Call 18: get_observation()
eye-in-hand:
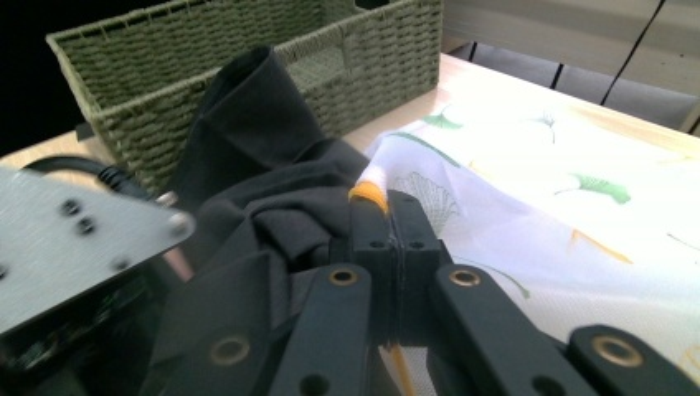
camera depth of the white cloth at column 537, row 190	0.32 metres
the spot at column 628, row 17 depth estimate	1.08 metres
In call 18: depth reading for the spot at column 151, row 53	0.47 metres
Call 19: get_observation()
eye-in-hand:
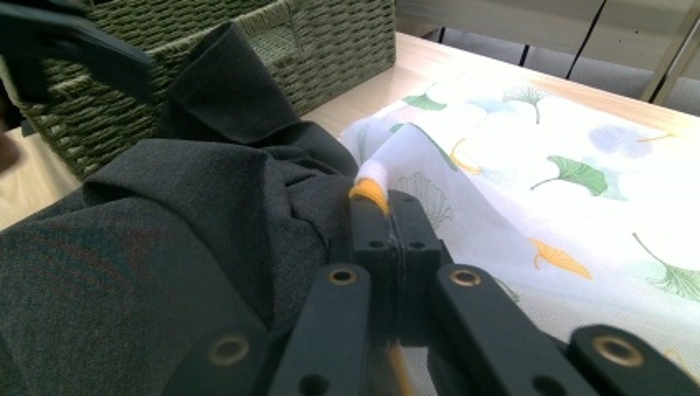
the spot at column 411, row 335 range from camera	0.08 metres
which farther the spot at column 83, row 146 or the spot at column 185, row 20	the spot at column 185, row 20
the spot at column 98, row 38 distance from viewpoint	0.17 metres
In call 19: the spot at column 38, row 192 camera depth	0.36 metres
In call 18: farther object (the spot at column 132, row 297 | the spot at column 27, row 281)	the spot at column 132, row 297
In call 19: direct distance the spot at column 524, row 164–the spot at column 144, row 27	0.50 metres
